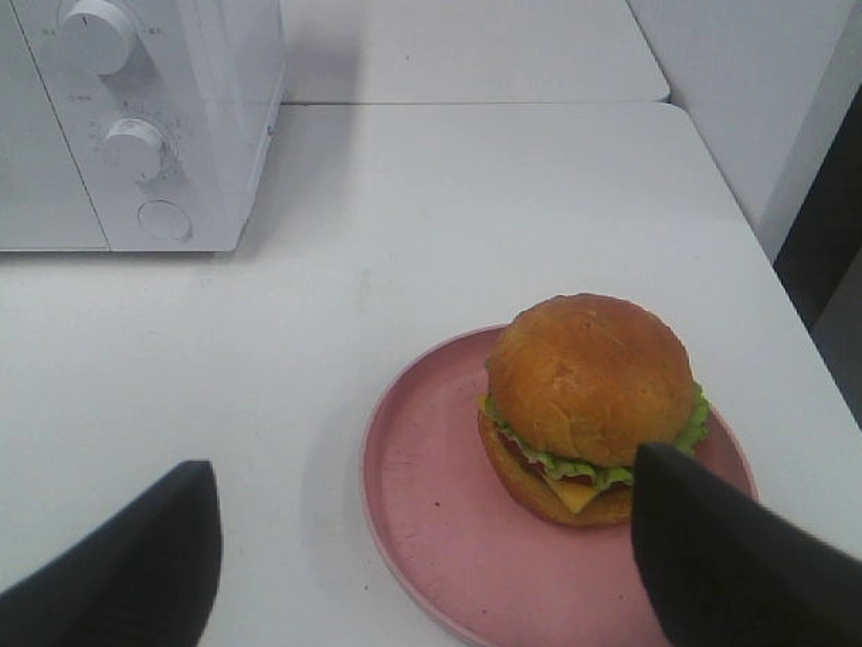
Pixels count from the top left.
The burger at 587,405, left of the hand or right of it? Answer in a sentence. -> Relative to my fingers, the burger at 587,405 is on my right.
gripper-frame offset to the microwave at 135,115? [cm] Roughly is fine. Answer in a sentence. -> The displacement from the fingertips to the microwave at 135,115 in the end-effector frame is 17 cm left, 4 cm up and 36 cm forward.
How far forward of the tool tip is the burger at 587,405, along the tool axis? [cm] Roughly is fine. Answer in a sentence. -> The remaining forward travel before the fingers are even with the burger at 587,405 is 20 cm.
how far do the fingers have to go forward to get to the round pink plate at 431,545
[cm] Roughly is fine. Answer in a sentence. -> The approach-axis offset between the TCP and the round pink plate at 431,545 is 21 cm.
